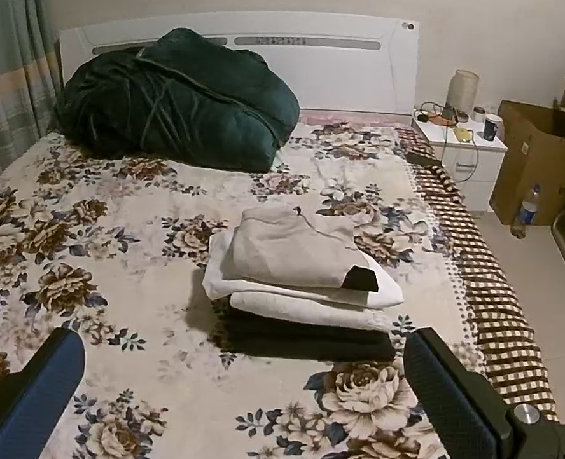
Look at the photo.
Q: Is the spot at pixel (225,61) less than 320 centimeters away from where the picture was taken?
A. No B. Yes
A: B.
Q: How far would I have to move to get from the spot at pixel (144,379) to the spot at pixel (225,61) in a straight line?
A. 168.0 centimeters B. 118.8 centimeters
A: B.
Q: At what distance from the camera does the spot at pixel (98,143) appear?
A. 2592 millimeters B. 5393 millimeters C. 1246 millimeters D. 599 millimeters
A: C.
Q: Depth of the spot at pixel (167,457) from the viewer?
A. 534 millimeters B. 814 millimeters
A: A.
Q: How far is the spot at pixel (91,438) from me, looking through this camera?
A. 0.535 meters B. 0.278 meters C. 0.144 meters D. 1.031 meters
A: A.
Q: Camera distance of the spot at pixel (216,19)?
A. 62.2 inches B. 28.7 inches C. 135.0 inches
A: A.
